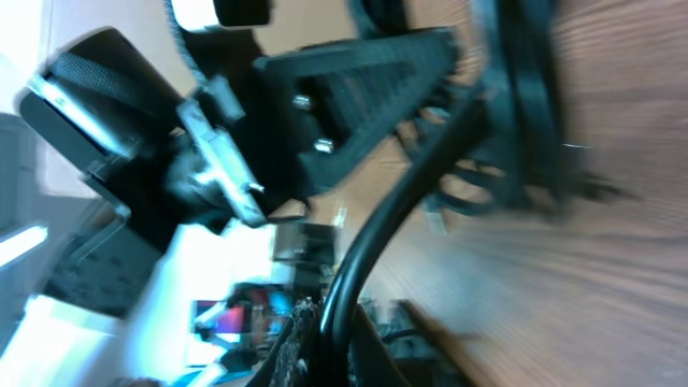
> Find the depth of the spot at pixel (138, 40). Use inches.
28.9
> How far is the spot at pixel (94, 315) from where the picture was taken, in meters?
0.235
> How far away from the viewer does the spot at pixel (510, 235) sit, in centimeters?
34.8
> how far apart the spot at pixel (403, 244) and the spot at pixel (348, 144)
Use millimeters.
436
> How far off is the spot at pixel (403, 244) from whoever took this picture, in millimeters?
568
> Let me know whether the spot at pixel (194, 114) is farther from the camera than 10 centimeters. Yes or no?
Yes.
